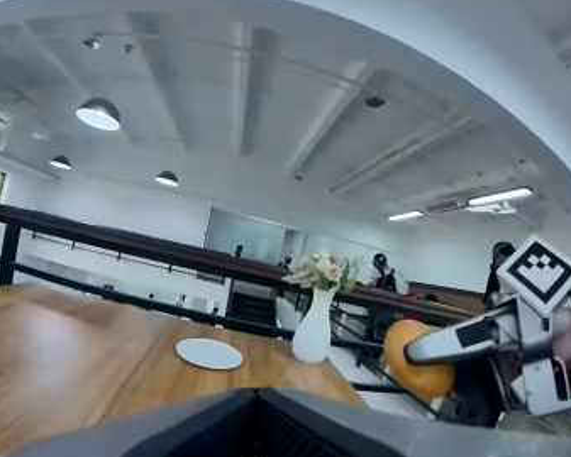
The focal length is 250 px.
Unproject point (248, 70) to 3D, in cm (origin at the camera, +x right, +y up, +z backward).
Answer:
(-45.3, 220.5, -326.8)

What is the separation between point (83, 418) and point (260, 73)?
4.077 metres

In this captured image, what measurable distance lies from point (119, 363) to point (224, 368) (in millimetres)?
217

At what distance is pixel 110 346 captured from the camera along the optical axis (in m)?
0.425

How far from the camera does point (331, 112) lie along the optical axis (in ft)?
12.367

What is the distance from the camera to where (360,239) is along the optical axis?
6.160 meters

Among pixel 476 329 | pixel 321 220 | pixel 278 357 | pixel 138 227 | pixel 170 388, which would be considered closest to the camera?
pixel 476 329

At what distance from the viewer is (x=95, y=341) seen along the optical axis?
42.0 centimetres

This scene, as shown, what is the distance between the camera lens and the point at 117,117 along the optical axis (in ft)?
7.798

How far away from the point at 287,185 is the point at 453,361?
19.553 feet

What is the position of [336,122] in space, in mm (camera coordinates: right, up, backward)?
(877, 1784, -4240)

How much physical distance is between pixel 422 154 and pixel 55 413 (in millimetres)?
5188

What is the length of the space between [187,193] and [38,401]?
5.684m

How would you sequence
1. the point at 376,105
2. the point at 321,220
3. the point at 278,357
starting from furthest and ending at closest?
the point at 321,220
the point at 376,105
the point at 278,357

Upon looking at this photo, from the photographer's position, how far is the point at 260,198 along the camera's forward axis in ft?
19.147

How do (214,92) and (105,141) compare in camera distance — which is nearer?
(214,92)

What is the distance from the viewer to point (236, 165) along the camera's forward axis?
581.8 centimetres

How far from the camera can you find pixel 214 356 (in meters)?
0.524

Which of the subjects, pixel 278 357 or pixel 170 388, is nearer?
pixel 170 388

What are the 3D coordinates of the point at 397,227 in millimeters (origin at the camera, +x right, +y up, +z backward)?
(2805, 52, -6321)

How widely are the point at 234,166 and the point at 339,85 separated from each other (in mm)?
3272

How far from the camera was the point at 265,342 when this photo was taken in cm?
73.3

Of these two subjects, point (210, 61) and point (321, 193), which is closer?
point (210, 61)
